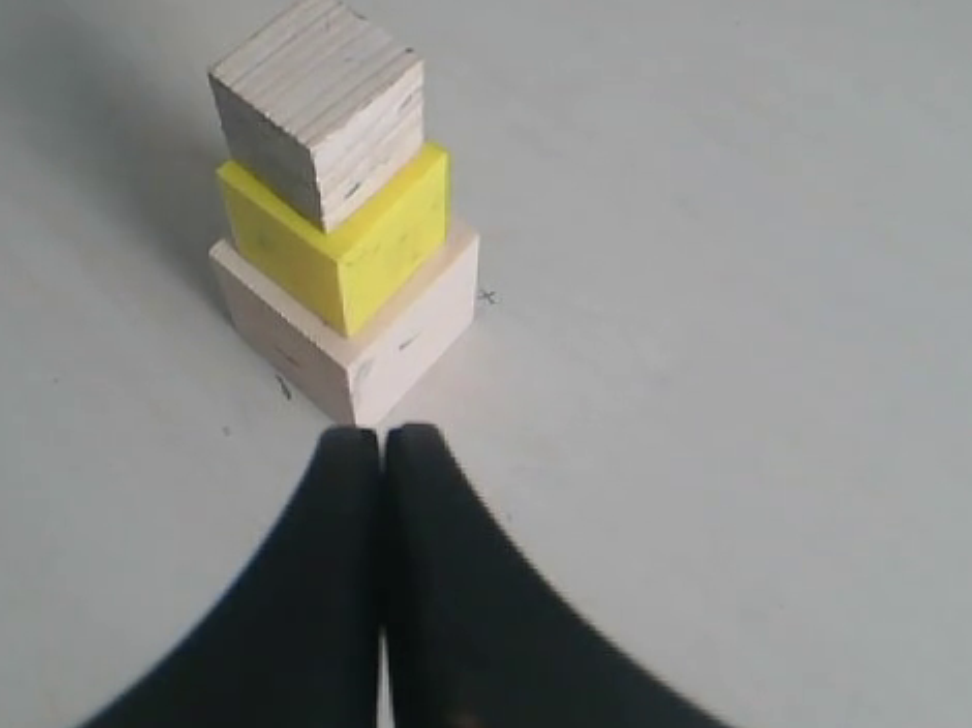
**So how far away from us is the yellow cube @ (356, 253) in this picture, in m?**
0.354 metres

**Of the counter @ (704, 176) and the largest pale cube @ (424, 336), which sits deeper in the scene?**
the counter

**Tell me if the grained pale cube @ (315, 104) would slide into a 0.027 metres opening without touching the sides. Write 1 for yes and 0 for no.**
0

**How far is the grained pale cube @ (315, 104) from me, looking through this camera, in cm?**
31.9 centimetres

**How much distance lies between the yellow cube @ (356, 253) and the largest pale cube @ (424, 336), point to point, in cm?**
10.1 centimetres

